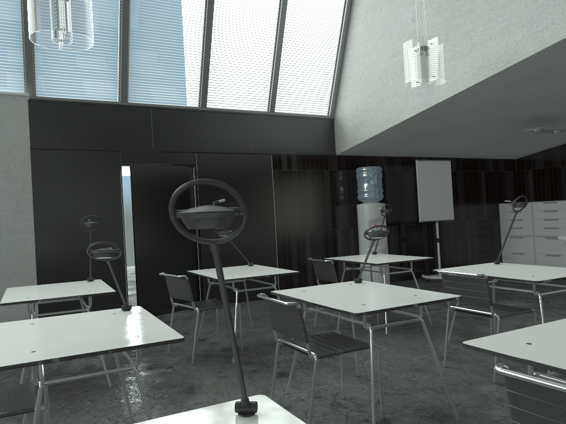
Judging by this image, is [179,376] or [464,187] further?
[464,187]

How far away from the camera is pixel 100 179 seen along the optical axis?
5.70 meters

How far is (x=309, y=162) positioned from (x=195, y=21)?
240cm

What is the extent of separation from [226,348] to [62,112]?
3.32m

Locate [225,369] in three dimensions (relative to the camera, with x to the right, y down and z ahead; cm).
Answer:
(-43, 118, 366)

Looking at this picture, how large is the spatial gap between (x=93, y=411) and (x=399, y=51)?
511cm

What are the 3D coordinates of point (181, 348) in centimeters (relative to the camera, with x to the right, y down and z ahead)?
(-90, 120, 432)

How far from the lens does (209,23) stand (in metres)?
6.06

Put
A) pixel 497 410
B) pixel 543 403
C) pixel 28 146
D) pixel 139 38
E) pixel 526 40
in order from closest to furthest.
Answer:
pixel 543 403
pixel 497 410
pixel 526 40
pixel 28 146
pixel 139 38

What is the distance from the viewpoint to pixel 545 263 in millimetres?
8076

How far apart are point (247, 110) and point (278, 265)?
216cm

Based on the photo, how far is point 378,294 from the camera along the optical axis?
277 centimetres

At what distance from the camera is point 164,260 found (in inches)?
233

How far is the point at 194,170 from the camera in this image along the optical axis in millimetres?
6275

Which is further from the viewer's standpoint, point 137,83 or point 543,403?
point 137,83

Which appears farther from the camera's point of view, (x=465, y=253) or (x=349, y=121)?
(x=465, y=253)

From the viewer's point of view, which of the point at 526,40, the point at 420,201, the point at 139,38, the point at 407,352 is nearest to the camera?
the point at 407,352

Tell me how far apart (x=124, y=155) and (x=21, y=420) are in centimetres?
354

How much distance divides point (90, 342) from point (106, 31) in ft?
15.2

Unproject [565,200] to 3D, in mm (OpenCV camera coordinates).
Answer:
(4801, -202, 8340)

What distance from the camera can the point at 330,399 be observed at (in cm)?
298

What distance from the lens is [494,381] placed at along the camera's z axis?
312 cm

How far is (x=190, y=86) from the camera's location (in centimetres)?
622
